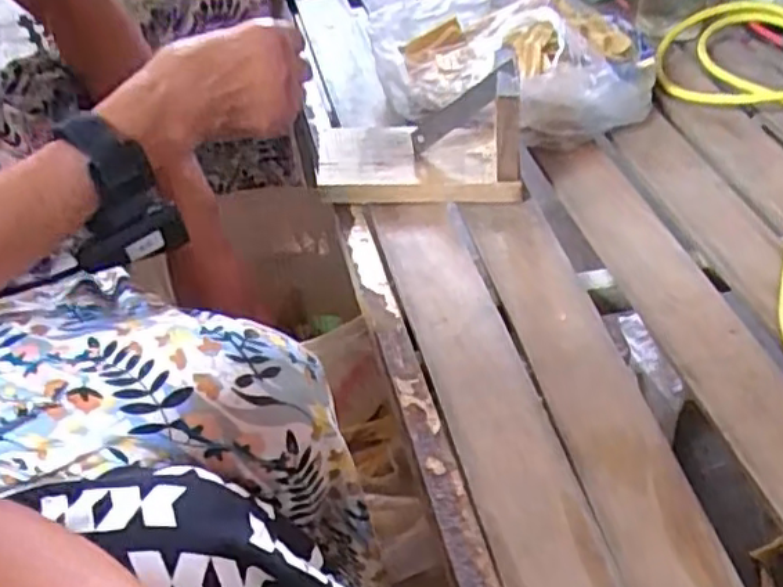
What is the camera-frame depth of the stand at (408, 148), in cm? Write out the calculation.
Edges: (317, 134), (520, 134)
Physical size across the line of sight ~ 15.7 cm
Apparent size = 520 - 317 = 203 px
Focal length ~ 780 px
Distance = focal length * physical size / apparent size = 780 * 15.7 / 203 = 60.3 cm
